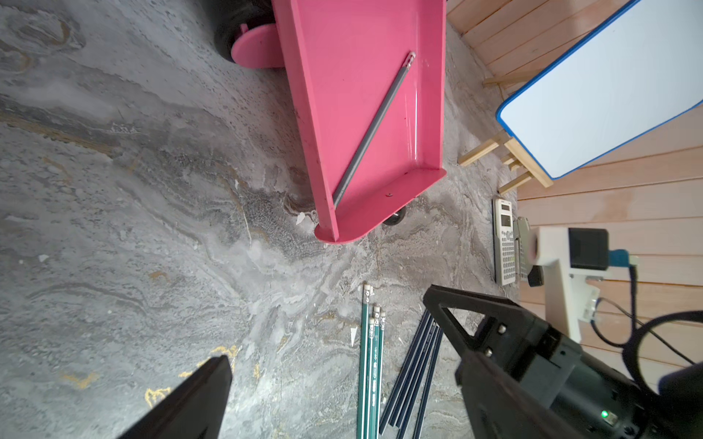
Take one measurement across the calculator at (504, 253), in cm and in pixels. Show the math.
Real size ≈ 16.8 cm
Endpoints: (503, 199), (506, 284)
Apparent size = sqrt((506 - 503)^2 + (284 - 199)^2) = 85 px
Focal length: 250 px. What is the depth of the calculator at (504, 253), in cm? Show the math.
Distance = focal length * real size / apparent size = 250 * 16.8 / 85 = 49.4 cm
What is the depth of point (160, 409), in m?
0.07
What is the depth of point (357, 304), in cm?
26.9
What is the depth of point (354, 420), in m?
0.26
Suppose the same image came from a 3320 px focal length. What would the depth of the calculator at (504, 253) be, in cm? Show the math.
Distance = focal length * real size / apparent size = 3320 * 16.8 / 85 = 656.2 cm
